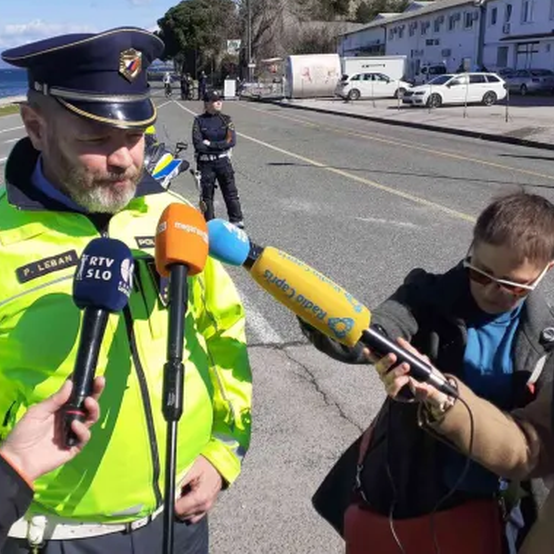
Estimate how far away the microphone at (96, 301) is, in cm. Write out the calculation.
Opposite edges: (124, 242), (65, 440)
Real size parallel to the image plane ~ 26.4 cm
Size in the image = sqrt((124 - 65)**2 + (440 - 242)**2) = 207 px
Focal length ~ 680 px
Depth = focal length * real size / size in the image = 680 * 26.4 / 207 = 86.7 cm
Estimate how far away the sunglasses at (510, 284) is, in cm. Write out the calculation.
Opposite edges: (461, 260), (548, 270)
Real size parallel to the image plane ~ 16.3 cm
Size in the image = sqrt((548 - 461)**2 + (270 - 260)**2) = 88 px
Depth = focal length * real size / size in the image = 680 * 16.3 / 88 = 126.0 cm
